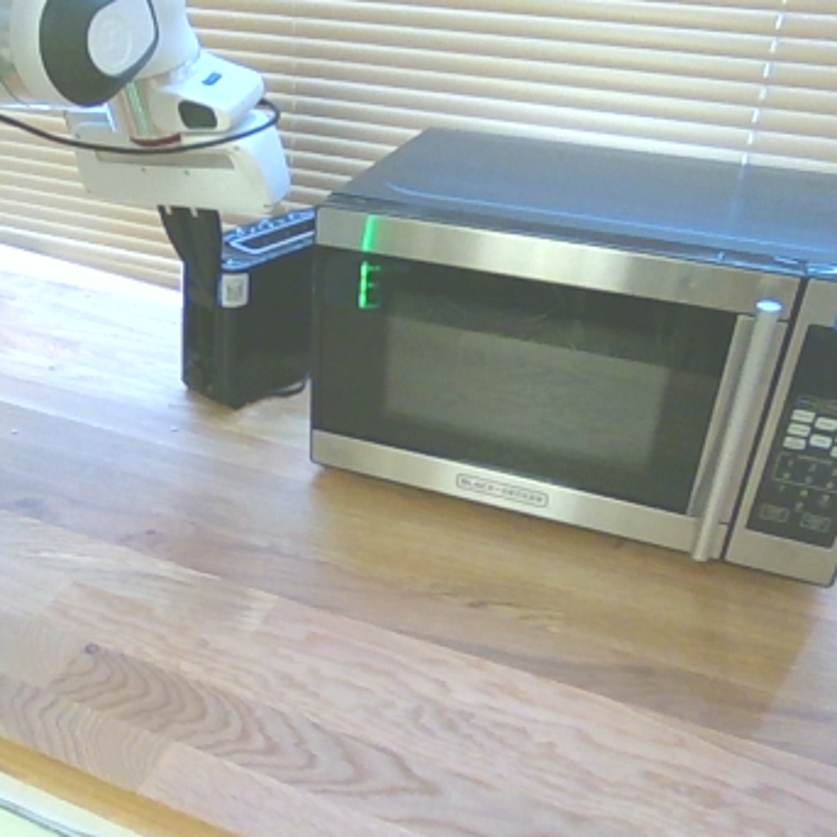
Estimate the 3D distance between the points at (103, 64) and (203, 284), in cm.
27.0
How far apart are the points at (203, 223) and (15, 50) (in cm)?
23.8
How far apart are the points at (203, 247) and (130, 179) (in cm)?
8.5
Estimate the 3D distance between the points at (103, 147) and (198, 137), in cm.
11.3
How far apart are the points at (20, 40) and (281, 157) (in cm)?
22.4
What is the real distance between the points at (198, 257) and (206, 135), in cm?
14.0
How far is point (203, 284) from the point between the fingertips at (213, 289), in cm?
1.6
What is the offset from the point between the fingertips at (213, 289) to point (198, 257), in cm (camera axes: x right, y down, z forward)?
-1.0, -2.3, -3.5
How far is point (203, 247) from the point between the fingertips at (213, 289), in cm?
5.5
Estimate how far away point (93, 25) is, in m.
0.62
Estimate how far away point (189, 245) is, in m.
0.86
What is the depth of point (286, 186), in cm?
78.0
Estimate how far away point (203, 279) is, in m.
0.88
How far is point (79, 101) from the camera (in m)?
0.65
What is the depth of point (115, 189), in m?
0.84
